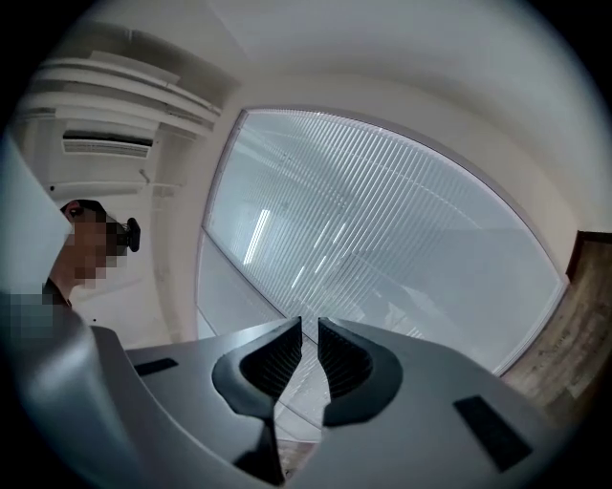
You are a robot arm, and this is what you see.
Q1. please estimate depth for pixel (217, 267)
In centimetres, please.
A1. approximately 102.2 cm

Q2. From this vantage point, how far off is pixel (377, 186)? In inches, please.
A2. approximately 19.6 in

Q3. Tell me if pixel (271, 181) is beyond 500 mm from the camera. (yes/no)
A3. yes

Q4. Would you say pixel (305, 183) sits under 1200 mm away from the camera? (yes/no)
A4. yes

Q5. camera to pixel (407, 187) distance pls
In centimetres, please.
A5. approximately 44.7 cm

